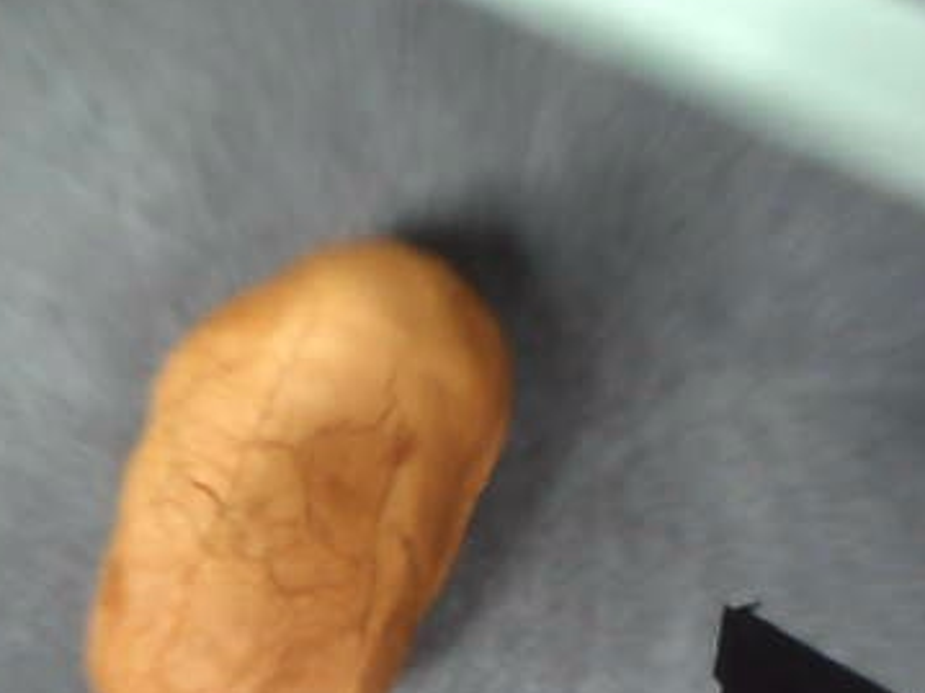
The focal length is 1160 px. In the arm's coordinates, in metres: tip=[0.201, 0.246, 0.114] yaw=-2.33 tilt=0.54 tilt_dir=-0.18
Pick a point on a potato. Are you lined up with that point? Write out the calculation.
Potato: at (313, 457)
Where the gripper would land: (408, 608)
Gap right in the picture ≈ -0.014 m
Gap up in the picture ≈ 0.022 m
Picture right, in the arm's axes = (cos(yaw), sin(yaw)) = (cos(-2.33), sin(-2.33)) = (-0.688, -0.725)
Picture up, in the arm's axes = (-sin(yaw), cos(yaw)) = (0.725, -0.688)
Move = gap right · picture right + gap up · picture up = -0.014 · (-0.688, -0.725) + 0.022 · (0.725, -0.688) = (0.026, -0.005) m
New position = tip + move = (0.201, 0.246) + (0.026, -0.005) = (0.227, 0.241) m
Distance to move = √(0.026² + (-0.005)²) = 0.026 m
Lined up (within 0.02 m)? 0.026 ≥ 0.02, so no
